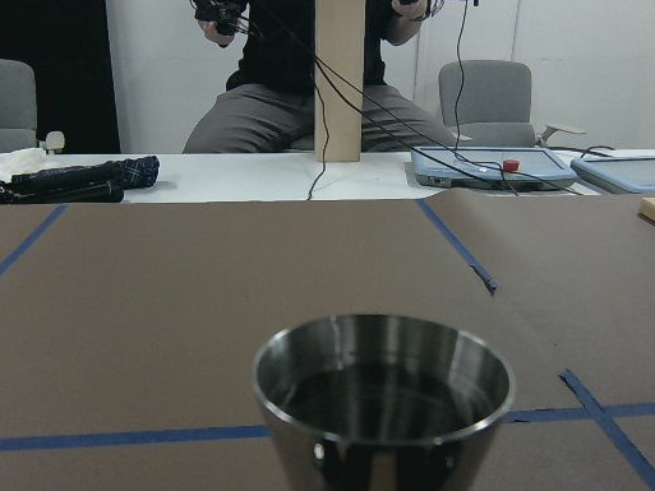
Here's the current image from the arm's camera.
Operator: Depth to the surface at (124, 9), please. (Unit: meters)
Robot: 2.261
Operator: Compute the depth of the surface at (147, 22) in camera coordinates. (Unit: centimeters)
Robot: 229.1
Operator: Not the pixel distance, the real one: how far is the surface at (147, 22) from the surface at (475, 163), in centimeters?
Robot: 166.6
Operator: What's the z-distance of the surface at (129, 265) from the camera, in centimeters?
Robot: 51.4
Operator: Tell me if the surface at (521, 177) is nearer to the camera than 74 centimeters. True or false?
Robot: false
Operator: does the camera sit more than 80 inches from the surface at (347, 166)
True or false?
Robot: false
